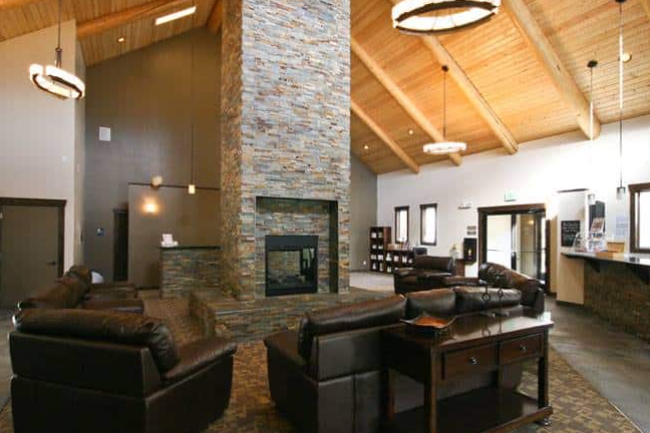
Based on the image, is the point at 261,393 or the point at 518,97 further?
the point at 518,97

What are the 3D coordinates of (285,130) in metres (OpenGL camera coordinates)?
(-0.60, 1.31, -6.15)

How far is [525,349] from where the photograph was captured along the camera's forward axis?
264 cm

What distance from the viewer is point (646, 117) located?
23.0 feet

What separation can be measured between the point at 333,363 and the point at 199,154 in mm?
9433

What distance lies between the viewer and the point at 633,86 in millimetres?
6681

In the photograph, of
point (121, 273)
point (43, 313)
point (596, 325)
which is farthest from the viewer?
point (121, 273)

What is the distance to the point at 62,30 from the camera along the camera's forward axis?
290 inches

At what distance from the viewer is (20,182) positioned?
7208mm

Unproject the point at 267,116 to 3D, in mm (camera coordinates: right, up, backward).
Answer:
(-862, 1492, -6034)

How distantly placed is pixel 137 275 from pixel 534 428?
9.35 m

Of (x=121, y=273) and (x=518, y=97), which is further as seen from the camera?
(x=121, y=273)

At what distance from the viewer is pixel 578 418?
9.48 ft

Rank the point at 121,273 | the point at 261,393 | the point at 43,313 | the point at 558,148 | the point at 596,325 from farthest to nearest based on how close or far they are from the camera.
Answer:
the point at 121,273 > the point at 558,148 > the point at 596,325 > the point at 261,393 > the point at 43,313

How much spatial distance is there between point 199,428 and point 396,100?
28.4 ft

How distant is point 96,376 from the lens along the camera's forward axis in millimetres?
2273

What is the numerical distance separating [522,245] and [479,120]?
10.2ft

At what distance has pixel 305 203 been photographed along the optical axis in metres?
6.51

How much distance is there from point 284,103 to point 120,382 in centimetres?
479

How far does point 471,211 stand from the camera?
10414 mm

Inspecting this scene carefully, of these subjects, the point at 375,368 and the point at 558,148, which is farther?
the point at 558,148

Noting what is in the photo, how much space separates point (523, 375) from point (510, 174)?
6660 mm

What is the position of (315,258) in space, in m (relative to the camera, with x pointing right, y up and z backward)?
(-0.15, -0.69, -6.54)
